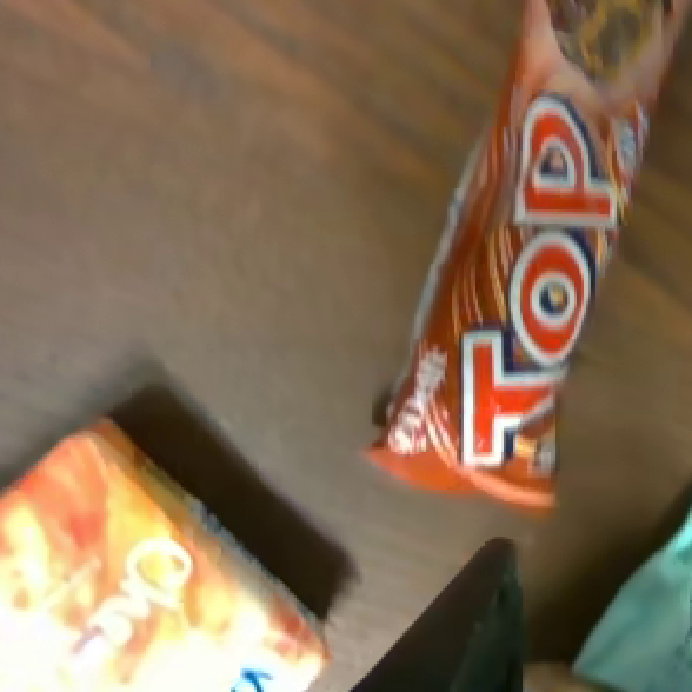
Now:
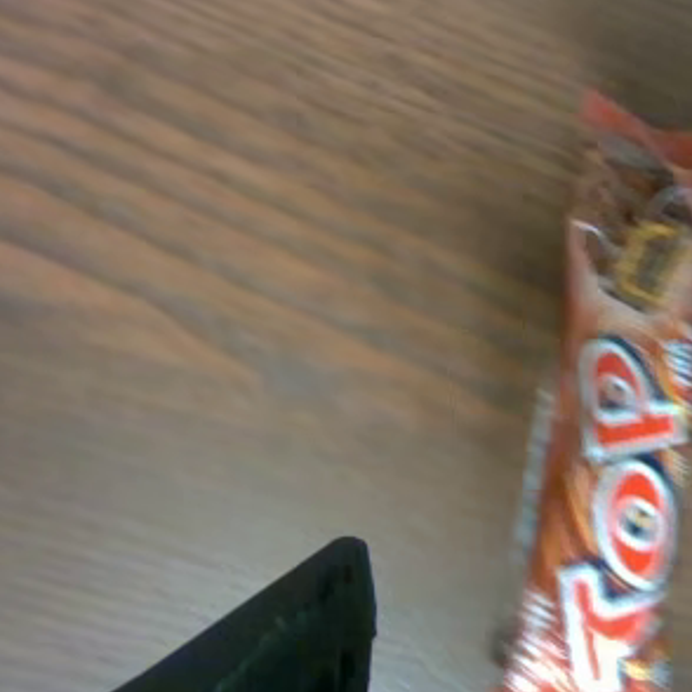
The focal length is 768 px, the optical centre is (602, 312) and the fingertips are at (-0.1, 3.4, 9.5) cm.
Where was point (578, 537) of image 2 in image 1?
[488, 300]
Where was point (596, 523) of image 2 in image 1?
[511, 290]
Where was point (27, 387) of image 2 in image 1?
out of view
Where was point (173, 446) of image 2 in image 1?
[31, 120]
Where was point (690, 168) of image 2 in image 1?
out of view
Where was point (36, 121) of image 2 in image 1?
out of view
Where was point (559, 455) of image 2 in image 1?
[483, 213]
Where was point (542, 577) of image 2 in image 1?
[442, 336]
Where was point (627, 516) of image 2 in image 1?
[544, 290]
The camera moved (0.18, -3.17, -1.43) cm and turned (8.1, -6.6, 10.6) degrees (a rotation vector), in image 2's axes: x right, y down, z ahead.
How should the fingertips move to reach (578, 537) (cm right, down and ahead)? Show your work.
In image 1: (488, 300)
Lens distortion: small
Without the rotation = (488, 300) rotated by (-8.1, 6.6, -10.6) degrees = (586, 421)
Disparity in y = 421 − 537 = -116 px
Pixels from centre = 421 − 312 = 109 px
Depth = (focal length × move down − pixels from centre × move ahead) / disparity = (768 × (-3.17) − 109 × (-1.43)) / (-116) = (-2434.56 − (-155.87)) / (-116) = -2278.69 / (-116) = 19.6 cm
Right of the camera = (x − centre x) × depth / focal length = (578 − 602) × 19.6 / 768 = -0.6 cm
Down from the camera = (y − centre y) × depth / focal length = (537 − 312) × 19.6 / 768 = 5.7 cm
Offset = (right, down, depth) − fingertips = (-0.6, 5.7, 19.6) − (-0.1, 3.4, 9.5) = (-0.5, 2.3, 10.1) cm
Between the fingers? no
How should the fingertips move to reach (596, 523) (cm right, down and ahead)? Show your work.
In image 1: (511, 290)
Lens distortion: small
Without the rotation = (511, 290) rotated by (-8.1, 6.6, -10.6) degrees = (607, 407)
Disparity in y = 407 − 523 = -116 px
Pixels from centre = 407 − 312 = 95 px
Depth = (focal length × move down − pixels from centre × move ahead) / disparity = (768 × (-3.17) − 95 × (-1.43)) / (-116) = (-2434.56 − (-135.85)) / (-116) = -2298.71 / (-116) = 19.8 cm
Right of the camera = (x − centre x) × depth / focal length = (596 − 602) × 19.8 / 768 = -0.2 cm
Down from the camera = (y − centre y) × depth / focal length = (523 − 312) × 19.8 / 768 = 5.4 cm
Offset = (right, down, depth) − fingertips = (-0.2, 5.4, 19.8) − (-0.1, 3.4, 9.5) = (-0.1, 2.0, 10.3) cm
Between the fingers? no
